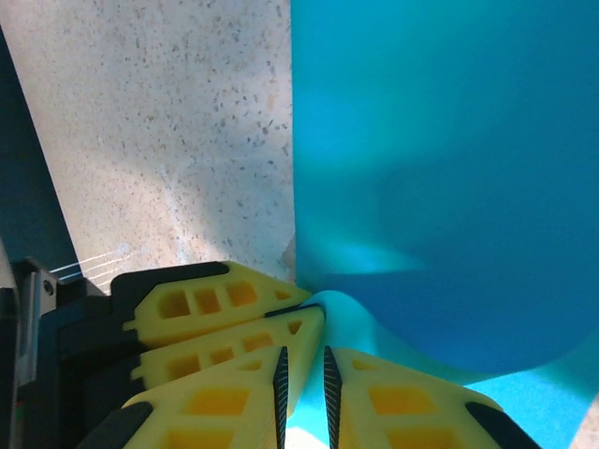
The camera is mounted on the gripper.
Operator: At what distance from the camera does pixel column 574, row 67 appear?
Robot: 0.064 meters
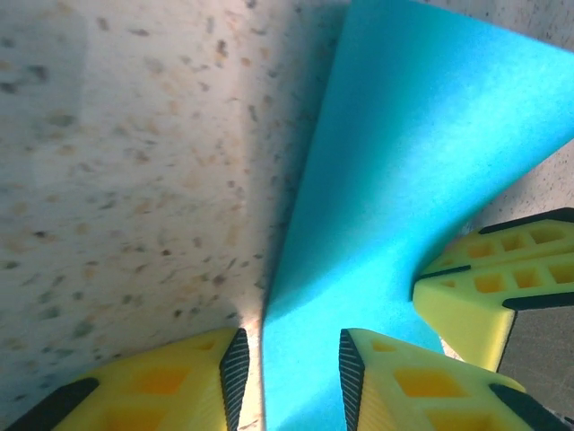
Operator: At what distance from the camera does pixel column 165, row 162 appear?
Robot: 0.067 meters
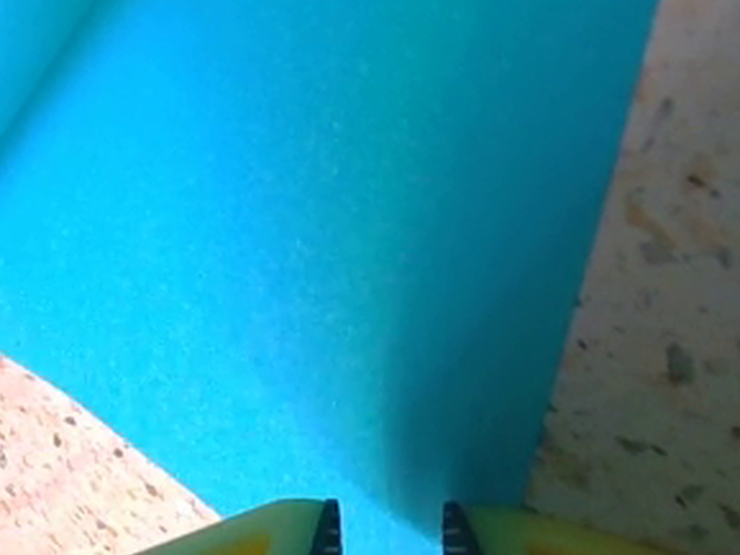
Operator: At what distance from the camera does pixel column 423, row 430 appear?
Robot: 0.091 meters
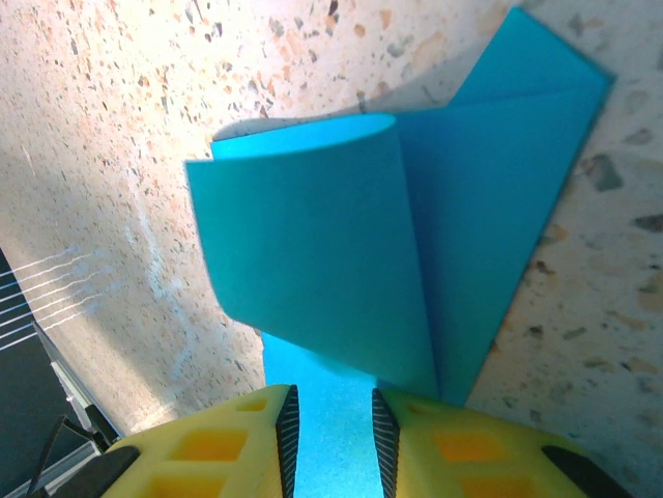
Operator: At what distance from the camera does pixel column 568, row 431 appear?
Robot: 0.064 meters
